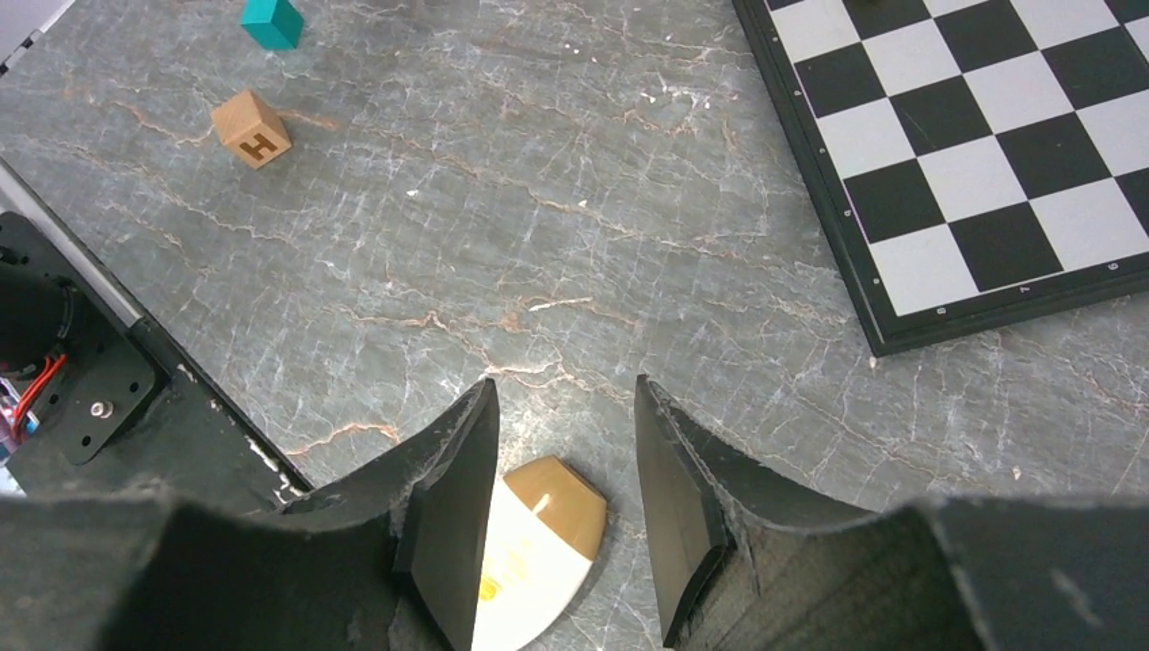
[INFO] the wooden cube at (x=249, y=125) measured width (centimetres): 3.6
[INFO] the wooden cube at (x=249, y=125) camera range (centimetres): 35.4
